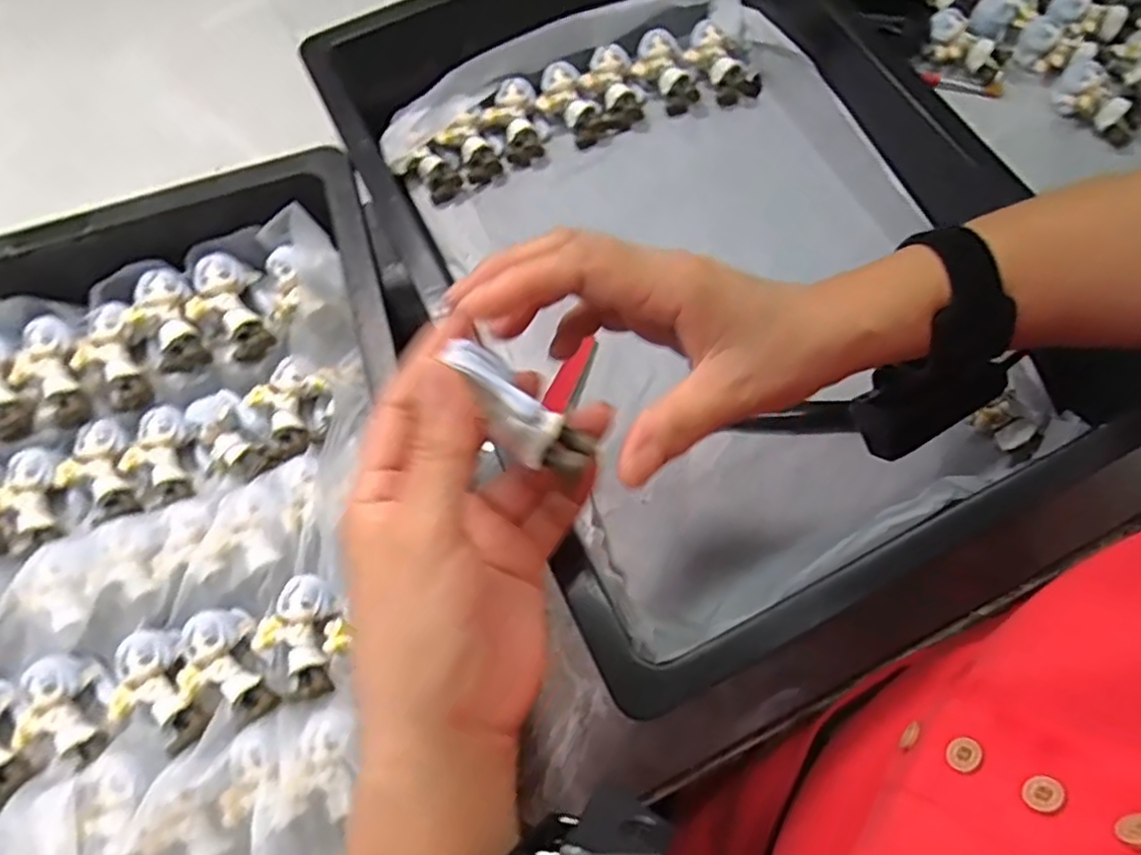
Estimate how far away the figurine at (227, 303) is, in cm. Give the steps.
Endpoints: (231, 254), (232, 358)
Physical size ≈ 6.2 cm
Apparent size = √((232 - 231)² + (358 - 254)²) = 104 px
Focal length ≈ 700 px
Depth = focal length × physical size / apparent size = 700 × 6.2 / 104 = 41.7 cm
